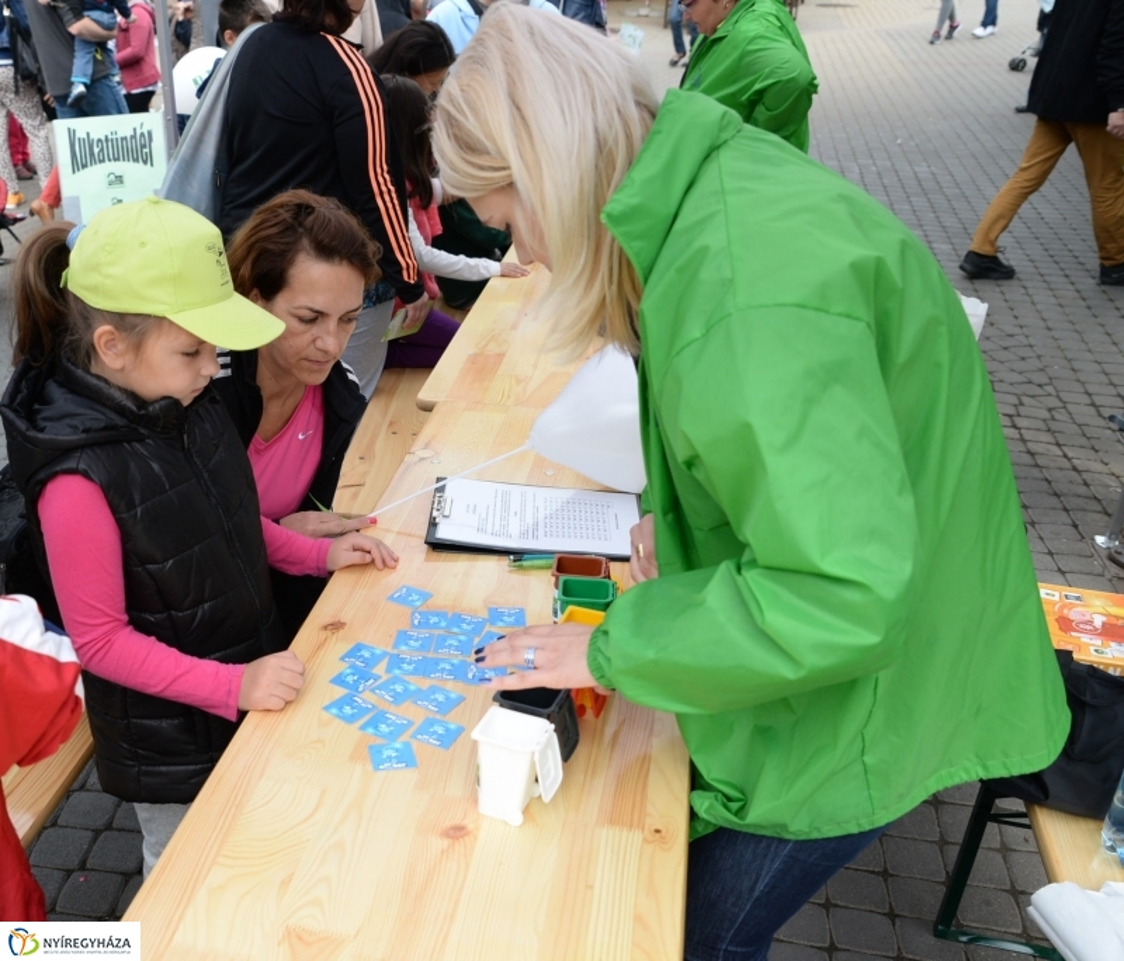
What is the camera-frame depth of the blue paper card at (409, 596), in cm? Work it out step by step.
Opposite edges: (387, 598), (432, 594)
Real size parallel to the image plane: about 8.4 cm
Apparent size = sqrt((432 - 387)^2 + (598 - 594)^2) = 45 px
Focal length: about 1020 px
Depth = focal length * real size / apparent size = 1020 * 8.4 / 45 = 190.4 cm
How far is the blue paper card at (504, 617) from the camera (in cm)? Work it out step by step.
Opposite edges: (487, 616), (526, 617)
Real size parallel to the image plane: about 6.9 cm
Apparent size = sqrt((526 - 487)^2 + (617 - 616)^2) = 39 px
Depth = focal length * real size / apparent size = 1020 * 6.9 / 39 = 180.5 cm
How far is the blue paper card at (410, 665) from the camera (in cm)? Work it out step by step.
Opposite edges: (386, 663), (426, 667)
Real size parallel to the image plane: about 6.7 cm
Apparent size = sqrt((426 - 386)^2 + (667 - 663)^2) = 40 px
Depth = focal length * real size / apparent size = 1020 * 6.7 / 40 = 170.8 cm
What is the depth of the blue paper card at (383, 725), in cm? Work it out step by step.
Opposite edges: (360, 730), (413, 722)
Real size parallel to the image plane: about 8.2 cm
Apparent size = sqrt((413 - 360)^2 + (730 - 722)^2) = 54 px
Depth = focal length * real size / apparent size = 1020 * 8.2 / 54 = 154.9 cm
